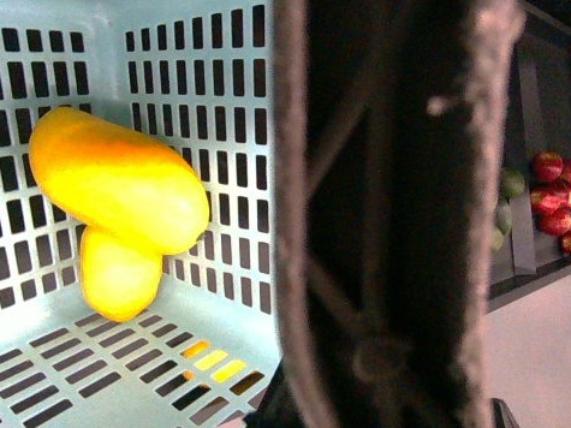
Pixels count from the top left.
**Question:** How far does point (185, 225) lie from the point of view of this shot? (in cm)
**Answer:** 27.7 centimeters.

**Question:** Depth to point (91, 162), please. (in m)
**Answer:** 0.258 meters.

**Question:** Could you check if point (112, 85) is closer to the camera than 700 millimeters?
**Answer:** Yes.

